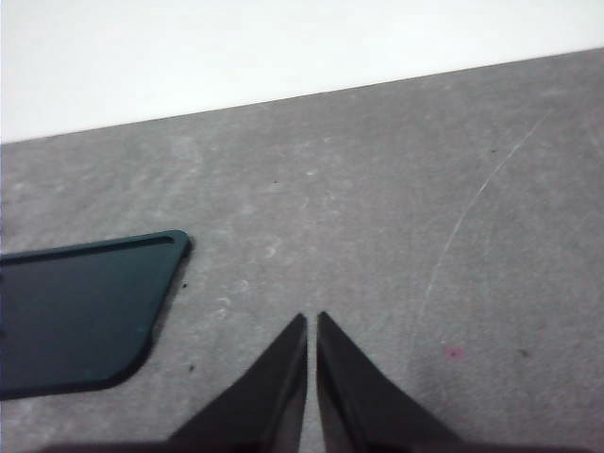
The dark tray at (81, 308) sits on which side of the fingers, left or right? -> left
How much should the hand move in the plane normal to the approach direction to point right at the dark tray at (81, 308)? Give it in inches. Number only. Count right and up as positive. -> (-6.9, -4.2)
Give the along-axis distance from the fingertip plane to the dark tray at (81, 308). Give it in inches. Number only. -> 7.1
